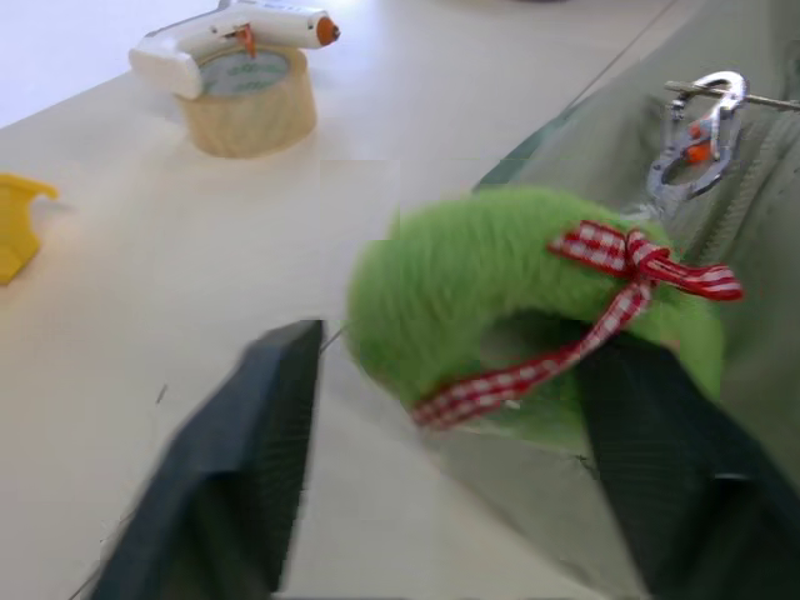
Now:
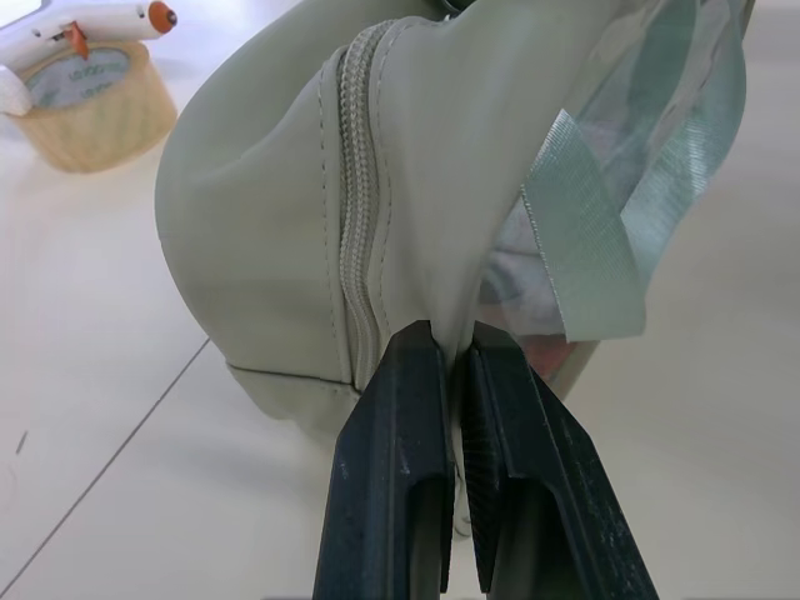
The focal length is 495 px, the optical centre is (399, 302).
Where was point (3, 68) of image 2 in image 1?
[188, 56]
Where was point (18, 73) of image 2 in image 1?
[196, 62]
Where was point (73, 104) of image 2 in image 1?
[235, 96]
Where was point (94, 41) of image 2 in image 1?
[261, 44]
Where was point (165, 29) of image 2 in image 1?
[326, 42]
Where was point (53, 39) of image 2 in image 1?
[225, 37]
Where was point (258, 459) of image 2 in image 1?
[386, 452]
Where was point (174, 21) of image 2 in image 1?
[336, 36]
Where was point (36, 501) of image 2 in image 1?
hidden
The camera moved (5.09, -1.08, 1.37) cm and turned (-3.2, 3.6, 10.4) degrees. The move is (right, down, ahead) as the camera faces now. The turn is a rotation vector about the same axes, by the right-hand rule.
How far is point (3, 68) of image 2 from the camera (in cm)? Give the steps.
Same point in image 1: (188, 56)
Lens distortion: too large to triangulate
Depth by eye ≈ 30.7 cm
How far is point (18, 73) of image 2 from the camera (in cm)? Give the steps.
Same point in image 1: (196, 62)
Lens distortion: too large to triangulate
Depth by eye ≈ 32.6 cm
